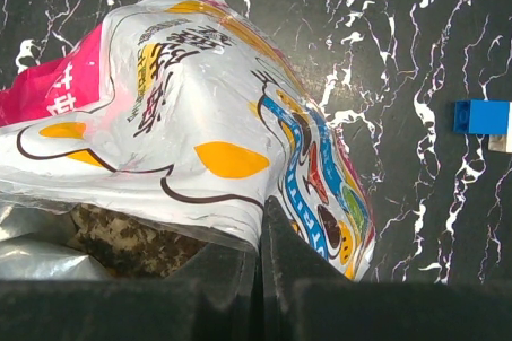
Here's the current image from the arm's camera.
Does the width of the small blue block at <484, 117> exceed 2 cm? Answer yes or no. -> Yes
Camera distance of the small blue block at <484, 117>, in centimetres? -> 41.7 cm
